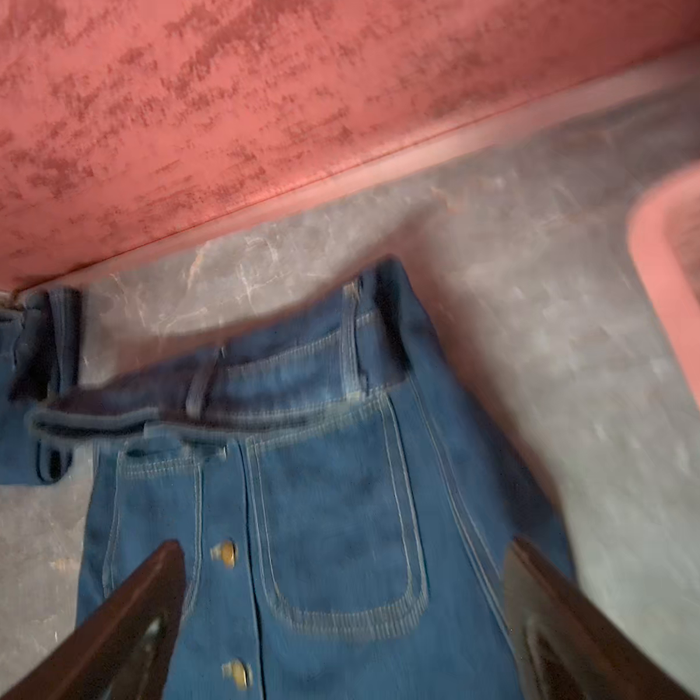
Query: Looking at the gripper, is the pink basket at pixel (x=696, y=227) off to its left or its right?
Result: right
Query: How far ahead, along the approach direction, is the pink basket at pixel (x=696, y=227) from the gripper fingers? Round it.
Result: 3 in
